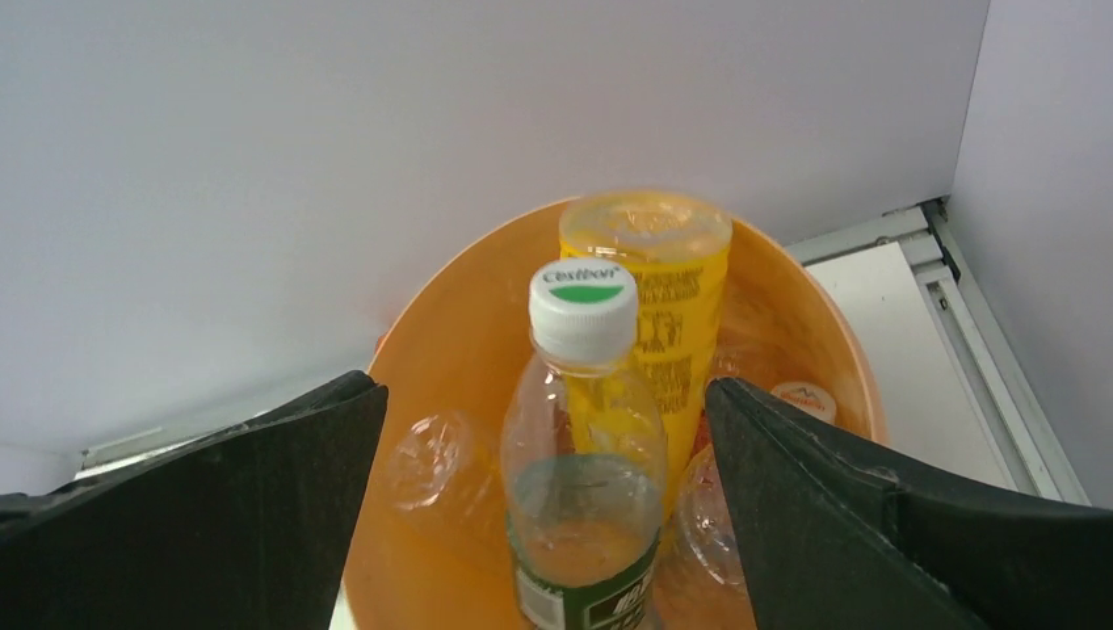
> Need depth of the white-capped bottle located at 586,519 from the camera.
21 centimetres.
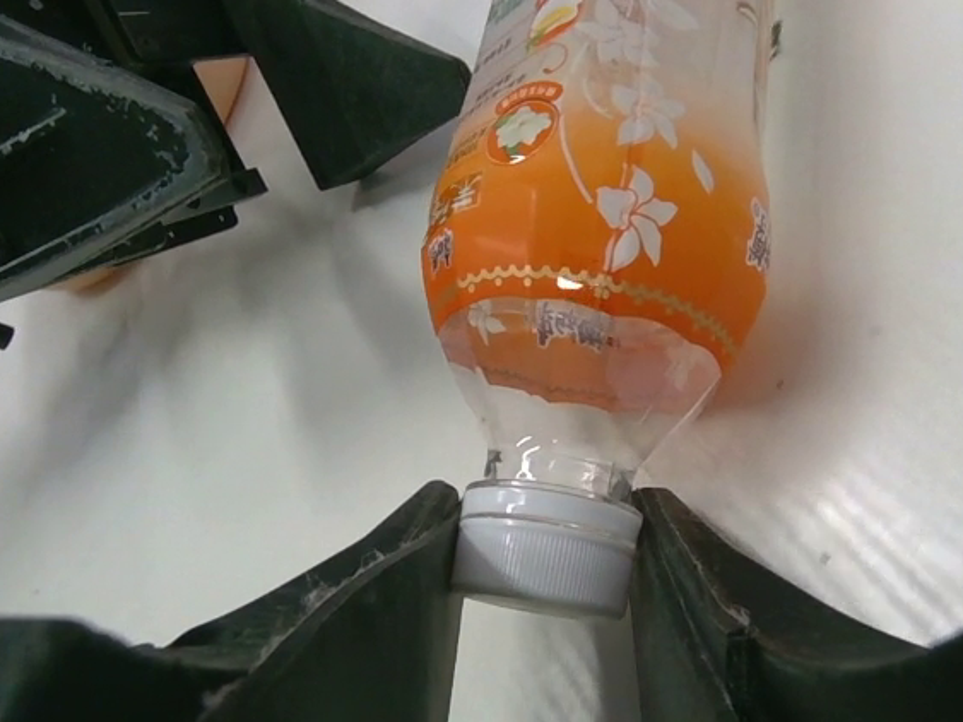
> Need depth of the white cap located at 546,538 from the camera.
11 centimetres.
